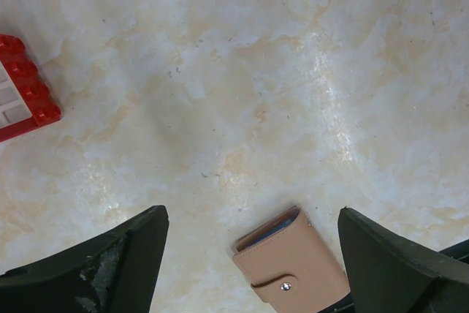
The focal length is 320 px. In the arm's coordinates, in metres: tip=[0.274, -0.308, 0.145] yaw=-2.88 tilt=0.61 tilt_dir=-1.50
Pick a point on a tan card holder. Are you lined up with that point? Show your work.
Tan card holder: pixel (289, 266)
Going straight down, the gripper lands at: (231, 157)
Gap right in the image ≈ 0.052 m
Gap up in the image ≈ -0.101 m
Image right, in the arm's axes = (cos(yaw), sin(yaw)) = (cos(-2.88), sin(-2.88)) = (-0.966, -0.259)
Image up, in the arm's axes = (-sin(yaw), cos(yaw)) = (0.259, -0.966)
Move = gap right · image right + gap up · image up = 0.052 · (-0.966, -0.259) + (-0.101) · (0.259, -0.966) = (-0.076, 0.084) m
New position = tip + move = (0.274, -0.308) + (-0.076, 0.084) = (0.198, -0.224) m
Length of the move = √((-0.076)² + 0.084²) = 0.113 m
Lined up (within 0.02 m)? 0.113 ≥ 0.02, so no
